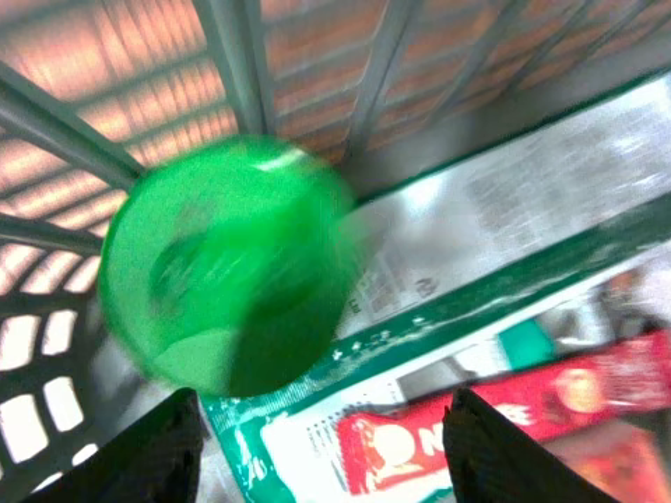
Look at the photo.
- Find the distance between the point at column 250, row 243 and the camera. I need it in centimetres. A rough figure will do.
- approximately 12 centimetres
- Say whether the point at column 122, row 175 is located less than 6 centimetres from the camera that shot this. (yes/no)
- no
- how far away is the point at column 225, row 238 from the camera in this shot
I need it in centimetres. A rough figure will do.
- approximately 12 centimetres
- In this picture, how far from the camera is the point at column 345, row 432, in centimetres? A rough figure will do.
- approximately 19 centimetres
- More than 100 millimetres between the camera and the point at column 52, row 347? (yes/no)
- yes
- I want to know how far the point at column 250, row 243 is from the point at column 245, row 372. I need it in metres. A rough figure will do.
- approximately 0.03 metres
